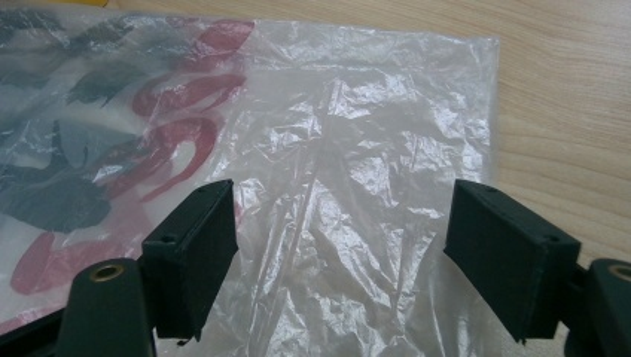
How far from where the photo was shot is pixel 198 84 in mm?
155

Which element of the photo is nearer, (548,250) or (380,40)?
(548,250)

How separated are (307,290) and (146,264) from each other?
5.8cm

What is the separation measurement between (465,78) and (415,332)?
0.341 ft

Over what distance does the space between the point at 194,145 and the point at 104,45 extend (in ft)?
0.287

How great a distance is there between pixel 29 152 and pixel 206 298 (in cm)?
12.7

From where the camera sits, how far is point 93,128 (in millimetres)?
146

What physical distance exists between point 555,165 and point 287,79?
0.389 feet

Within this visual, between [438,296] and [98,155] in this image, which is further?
[98,155]

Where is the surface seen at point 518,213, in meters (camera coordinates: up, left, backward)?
(-0.008, -0.046, -0.072)

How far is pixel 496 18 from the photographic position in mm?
173

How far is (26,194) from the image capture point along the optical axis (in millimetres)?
133

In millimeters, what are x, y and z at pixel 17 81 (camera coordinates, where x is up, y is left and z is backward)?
(49, 151, -163)

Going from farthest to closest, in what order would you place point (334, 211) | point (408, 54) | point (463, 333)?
point (408, 54), point (334, 211), point (463, 333)

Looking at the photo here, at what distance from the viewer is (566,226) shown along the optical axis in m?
0.116

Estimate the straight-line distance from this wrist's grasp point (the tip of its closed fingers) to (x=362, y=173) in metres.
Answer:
0.021

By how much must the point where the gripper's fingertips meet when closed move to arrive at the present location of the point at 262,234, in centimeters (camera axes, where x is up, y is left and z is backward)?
(-1.4, 2.8, -0.8)

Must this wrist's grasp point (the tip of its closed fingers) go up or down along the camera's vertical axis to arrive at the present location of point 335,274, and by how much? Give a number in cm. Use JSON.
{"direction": "down", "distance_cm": 2.6}

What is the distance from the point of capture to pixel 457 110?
0.135 m

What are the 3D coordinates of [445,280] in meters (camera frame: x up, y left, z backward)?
(-0.034, -0.044, -0.107)

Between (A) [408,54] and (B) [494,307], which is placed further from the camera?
(A) [408,54]

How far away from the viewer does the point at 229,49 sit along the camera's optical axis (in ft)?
0.524

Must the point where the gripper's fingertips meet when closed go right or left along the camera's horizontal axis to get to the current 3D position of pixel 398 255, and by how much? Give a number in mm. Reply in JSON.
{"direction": "right", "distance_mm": 20}

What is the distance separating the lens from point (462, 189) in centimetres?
8.5

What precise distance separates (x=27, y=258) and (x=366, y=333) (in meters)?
0.125

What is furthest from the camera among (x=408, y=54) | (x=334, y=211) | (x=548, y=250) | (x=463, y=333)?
(x=408, y=54)

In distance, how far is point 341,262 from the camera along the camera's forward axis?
113 millimetres
